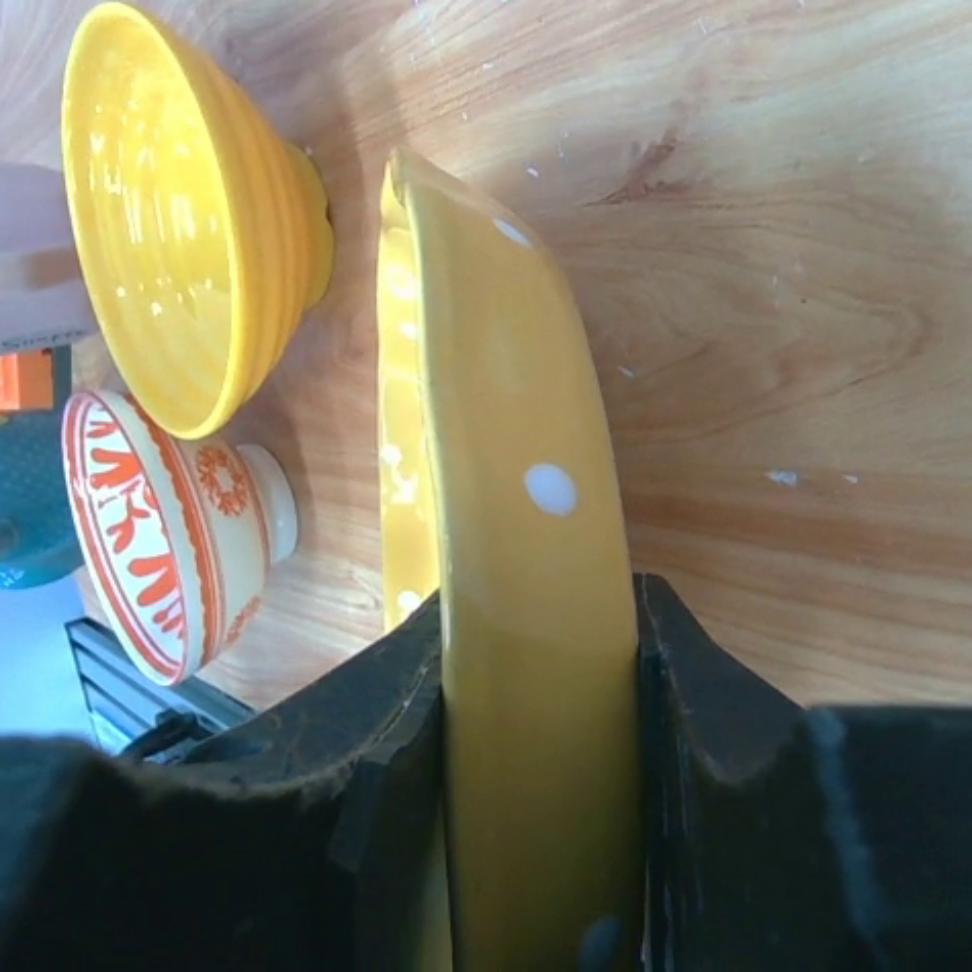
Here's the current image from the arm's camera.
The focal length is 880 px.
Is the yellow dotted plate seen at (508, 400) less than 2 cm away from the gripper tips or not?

no

